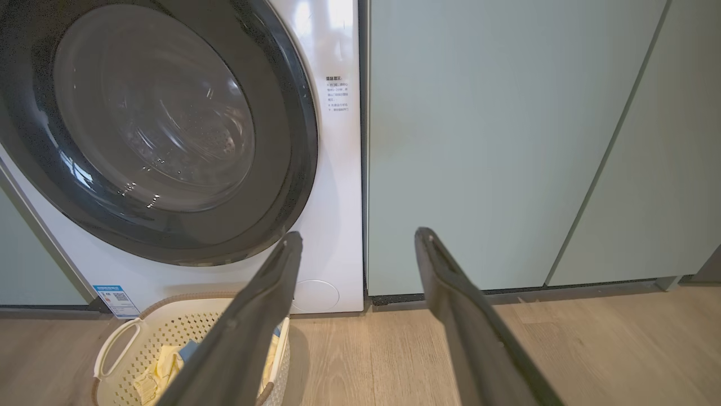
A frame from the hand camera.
Prompt: Identify whichever of the surface at (492, 17) and the surface at (192, 279) lies farther from the camera. Tell me briefly.
Response: My answer is the surface at (192, 279).

Prompt: The surface at (388, 185) is how far from the camera (cm)? Tell me briefly.
Response: Roughly 47.8 centimeters.

Prompt: Would you say the surface at (59, 276) or the surface at (420, 94) is farther from the camera? Tell me briefly.
Response: The surface at (59, 276) is further.

